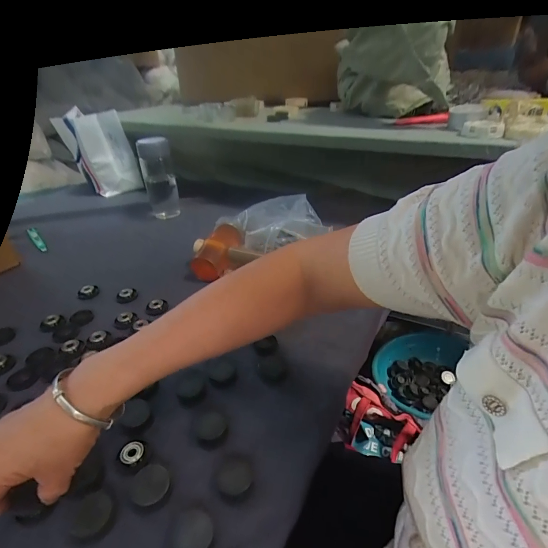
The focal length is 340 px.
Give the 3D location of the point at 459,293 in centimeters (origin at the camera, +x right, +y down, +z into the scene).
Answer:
(12.4, 1.3, 22.9)

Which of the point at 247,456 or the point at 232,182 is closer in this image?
the point at 247,456

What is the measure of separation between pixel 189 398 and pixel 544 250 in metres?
0.350

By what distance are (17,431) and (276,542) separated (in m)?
0.221

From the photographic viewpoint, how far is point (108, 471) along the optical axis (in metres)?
0.327

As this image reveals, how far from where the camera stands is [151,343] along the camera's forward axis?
0.965ft

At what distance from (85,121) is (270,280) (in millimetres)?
827

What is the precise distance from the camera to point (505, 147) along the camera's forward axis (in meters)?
0.584

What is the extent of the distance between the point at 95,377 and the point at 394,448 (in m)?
0.614

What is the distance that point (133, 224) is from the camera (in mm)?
824

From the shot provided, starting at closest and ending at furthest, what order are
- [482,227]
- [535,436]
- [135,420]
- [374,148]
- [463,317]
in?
[535,436], [482,227], [463,317], [135,420], [374,148]

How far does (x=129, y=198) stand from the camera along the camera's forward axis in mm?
919

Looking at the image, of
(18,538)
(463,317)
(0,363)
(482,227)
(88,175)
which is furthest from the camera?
(88,175)

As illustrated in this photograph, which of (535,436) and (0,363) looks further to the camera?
(0,363)

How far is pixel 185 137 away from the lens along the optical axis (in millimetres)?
924

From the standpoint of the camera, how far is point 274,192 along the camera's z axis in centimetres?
103.2

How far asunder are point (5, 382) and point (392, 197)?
789 millimetres

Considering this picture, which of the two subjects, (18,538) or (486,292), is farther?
(18,538)

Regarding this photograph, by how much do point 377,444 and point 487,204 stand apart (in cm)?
65.4

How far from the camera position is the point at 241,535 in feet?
0.927

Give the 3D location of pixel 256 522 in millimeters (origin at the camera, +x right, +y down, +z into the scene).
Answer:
(-15, 210, 291)

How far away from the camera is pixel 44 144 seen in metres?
2.047

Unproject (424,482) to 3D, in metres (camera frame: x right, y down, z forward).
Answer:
(0.101, 0.140, 0.231)
